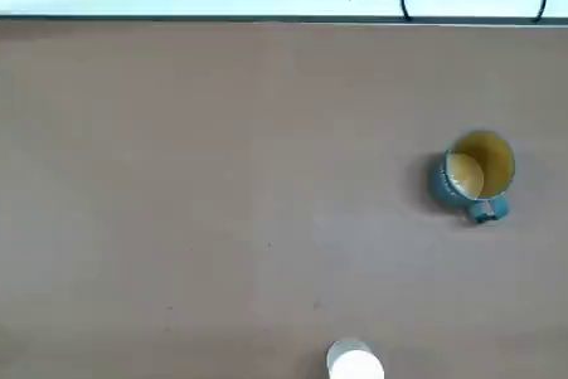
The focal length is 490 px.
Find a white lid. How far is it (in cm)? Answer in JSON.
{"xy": [357, 370], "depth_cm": 52.6}
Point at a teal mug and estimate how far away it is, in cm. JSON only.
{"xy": [471, 178], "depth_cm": 64.3}
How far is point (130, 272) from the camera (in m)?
0.64
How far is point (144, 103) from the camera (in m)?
0.65
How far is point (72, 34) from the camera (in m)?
0.65
